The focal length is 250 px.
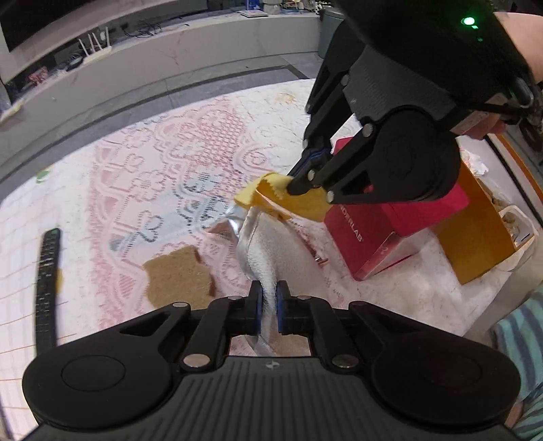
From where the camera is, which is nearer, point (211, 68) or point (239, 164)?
point (239, 164)

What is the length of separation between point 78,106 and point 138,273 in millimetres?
1512

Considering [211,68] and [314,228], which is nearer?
[314,228]

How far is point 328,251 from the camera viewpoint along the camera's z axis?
28.2 centimetres

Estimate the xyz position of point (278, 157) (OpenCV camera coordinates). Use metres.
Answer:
(0.007, -0.101, 0.355)

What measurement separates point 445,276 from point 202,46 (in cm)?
157.6

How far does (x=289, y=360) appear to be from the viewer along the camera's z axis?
2.41 inches

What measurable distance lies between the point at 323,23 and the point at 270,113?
1420 mm

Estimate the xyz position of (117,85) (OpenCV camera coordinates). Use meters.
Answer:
(-0.914, -0.835, 1.106)

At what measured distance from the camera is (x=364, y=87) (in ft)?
0.347

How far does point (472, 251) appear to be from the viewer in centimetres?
24.1

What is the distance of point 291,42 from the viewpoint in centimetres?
134.9

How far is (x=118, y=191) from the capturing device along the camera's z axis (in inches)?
12.49

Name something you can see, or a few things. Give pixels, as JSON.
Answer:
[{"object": "white cloth", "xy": [272, 244]}, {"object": "silver foil pouch", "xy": [227, 222]}]

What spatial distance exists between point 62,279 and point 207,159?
271 millimetres

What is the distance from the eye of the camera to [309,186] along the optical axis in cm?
17.9

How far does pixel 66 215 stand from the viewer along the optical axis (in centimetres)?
29.5

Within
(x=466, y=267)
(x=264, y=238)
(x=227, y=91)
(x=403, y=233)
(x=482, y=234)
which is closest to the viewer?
(x=264, y=238)
